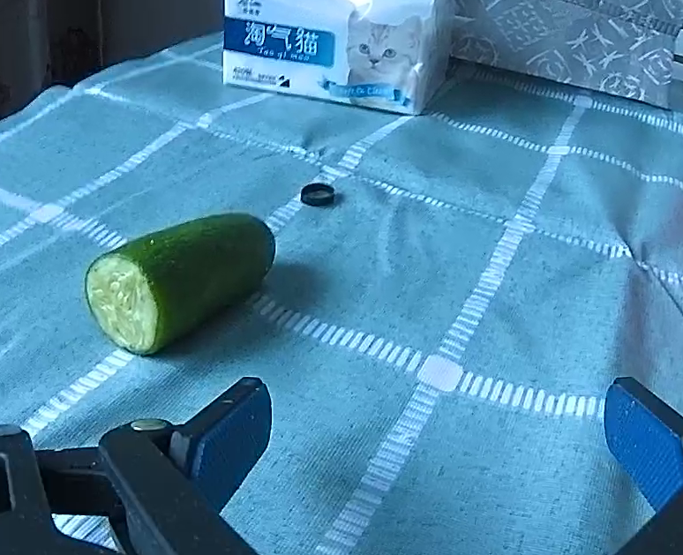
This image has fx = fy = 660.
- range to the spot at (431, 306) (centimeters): 23.9
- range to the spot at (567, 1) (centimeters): 44.3
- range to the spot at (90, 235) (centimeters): 25.9
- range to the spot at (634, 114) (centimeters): 43.2
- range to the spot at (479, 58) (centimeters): 45.8
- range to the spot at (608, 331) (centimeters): 22.4
